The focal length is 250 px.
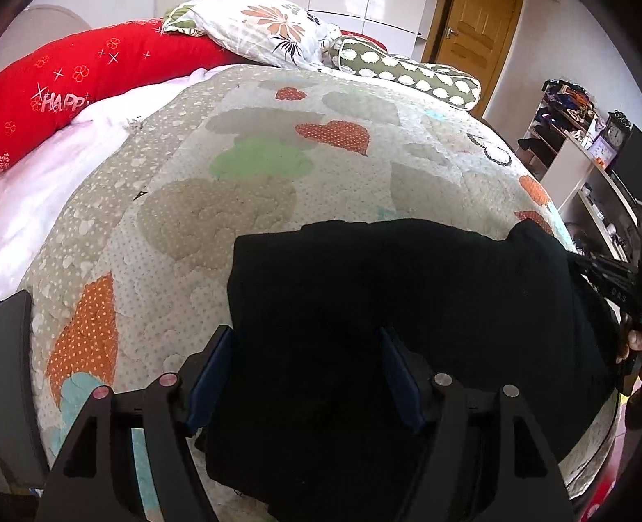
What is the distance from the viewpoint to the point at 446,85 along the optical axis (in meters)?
0.47

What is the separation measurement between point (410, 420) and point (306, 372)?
0.175 ft

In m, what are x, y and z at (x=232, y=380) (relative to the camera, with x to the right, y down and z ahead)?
(-0.039, 0.054, 0.100)

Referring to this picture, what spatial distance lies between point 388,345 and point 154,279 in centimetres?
14.2

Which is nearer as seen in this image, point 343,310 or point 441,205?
point 343,310

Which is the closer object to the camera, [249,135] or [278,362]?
[278,362]

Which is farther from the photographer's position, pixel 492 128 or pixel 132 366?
pixel 492 128

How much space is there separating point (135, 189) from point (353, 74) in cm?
55.9

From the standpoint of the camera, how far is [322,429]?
0.09 meters

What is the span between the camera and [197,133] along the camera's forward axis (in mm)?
243

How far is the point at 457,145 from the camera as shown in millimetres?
335

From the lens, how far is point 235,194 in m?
0.19

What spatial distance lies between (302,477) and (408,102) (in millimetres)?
568

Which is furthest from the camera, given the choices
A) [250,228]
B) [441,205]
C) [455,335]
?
[441,205]

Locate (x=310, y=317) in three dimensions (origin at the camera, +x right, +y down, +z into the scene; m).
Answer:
(-0.005, 0.027, 0.119)

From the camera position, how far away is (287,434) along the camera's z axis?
8.9 centimetres

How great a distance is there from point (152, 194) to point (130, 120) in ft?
0.66

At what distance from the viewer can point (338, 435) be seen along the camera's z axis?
92 millimetres

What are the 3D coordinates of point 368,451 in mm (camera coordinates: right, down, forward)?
(23, 84, 87)

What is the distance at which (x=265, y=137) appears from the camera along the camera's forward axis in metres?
0.25

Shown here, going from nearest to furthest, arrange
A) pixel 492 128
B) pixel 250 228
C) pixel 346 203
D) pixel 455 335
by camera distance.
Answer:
pixel 455 335, pixel 250 228, pixel 346 203, pixel 492 128

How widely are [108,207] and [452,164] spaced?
1.289ft

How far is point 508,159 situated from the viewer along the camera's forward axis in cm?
35.9
